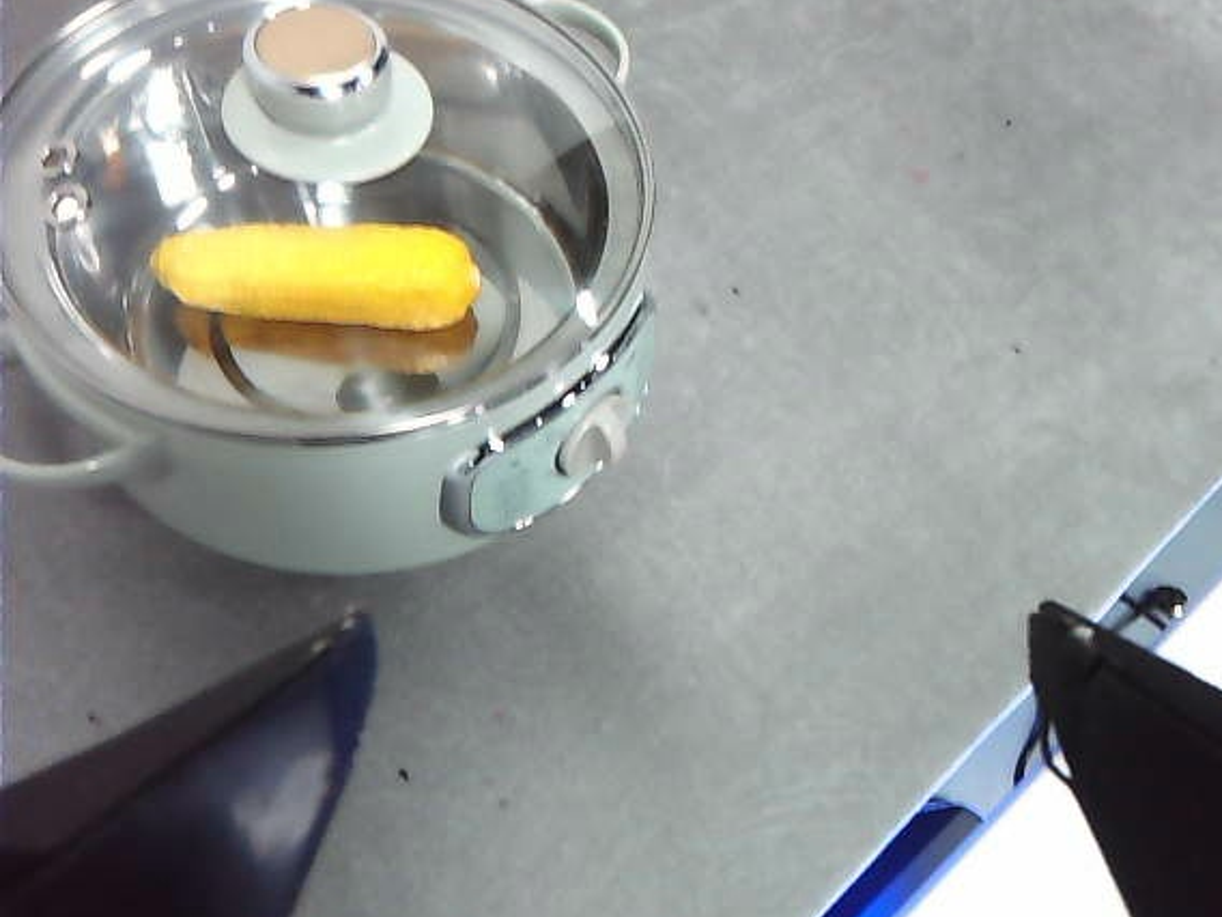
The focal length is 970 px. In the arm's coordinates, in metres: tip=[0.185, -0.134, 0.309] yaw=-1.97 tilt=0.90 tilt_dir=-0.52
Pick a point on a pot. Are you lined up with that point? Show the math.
Pot: pixel (343, 487)
Going straight down, the gripper lands at: (596, 898)
Gap right in the picture ≈ -0.100 m
Gap up in the picture ≈ 0.118 m
Picture right, in the arm's axes = (cos(yaw), sin(yaw)) = (cos(-1.97), sin(-1.97)) = (-0.389, -0.921)
Picture up, in the arm's axes = (-sin(yaw), cos(yaw)) = (0.921, -0.389)
Move = gap right × picture right + gap up × picture up = -0.100 × (-0.389, -0.921) + 0.118 × (0.921, -0.389) = (0.148, 0.046) m
New position = tip + move = (0.185, -0.134) + (0.148, 0.046) = (0.333, -0.088) m
Length of the move = √(0.148² + 0.046²) = 0.155 m
Lined up (within 0.02 m)? 0.155 ≥ 0.02, so no
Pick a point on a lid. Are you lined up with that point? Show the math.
Lid: pixel (325, 162)
Going straight down, the gripper lands at: (596, 898)
Gap right in the picture ≈ -0.110 m
Gap up in the picture ≈ 0.207 m
Picture right, in the arm's axes = (cos(yaw), sin(yaw)) = (cos(-1.97), sin(-1.97)) = (-0.389, -0.921)
Picture up, in the arm's axes = (-sin(yaw), cos(yaw)) = (0.921, -0.389)
Move = gap right × picture right + gap up × picture up = -0.110 × (-0.389, -0.921) + 0.207 × (0.921, -0.389) = (0.233, 0.021) m
New position = tip + move = (0.185, -0.134) + (0.233, 0.021) = (0.418, -0.113) m
Length of the move = √(0.233² + 0.021²) = 0.234 m
Lined up (within 0.02 m)? 0.234 ≥ 0.02, so no
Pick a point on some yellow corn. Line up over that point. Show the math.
Yellow corn: pixel (321, 272)
Going straight down, the gripper lands at: (596, 898)
Gap right in the picture ≈ -0.128 m
Gap up in the picture ≈ 0.218 m
Picture right, in the arm's axes = (cos(yaw), sin(yaw)) = (cos(-1.97), sin(-1.97)) = (-0.389, -0.921)
Picture up, in the arm's axes = (-sin(yaw), cos(yaw)) = (0.921, -0.389)
Move = gap right × picture right + gap up × picture up = -0.128 × (-0.389, -0.921) + 0.218 × (0.921, -0.389) = (0.251, 0.033) m
New position = tip + move = (0.185, -0.134) + (0.251, 0.033) = (0.436, -0.101) m
Length of the move = √(0.251² + 0.033²) = 0.253 m
Lined up to begin with (within 0.02 m)? 0.253 ≥ 0.02, so no
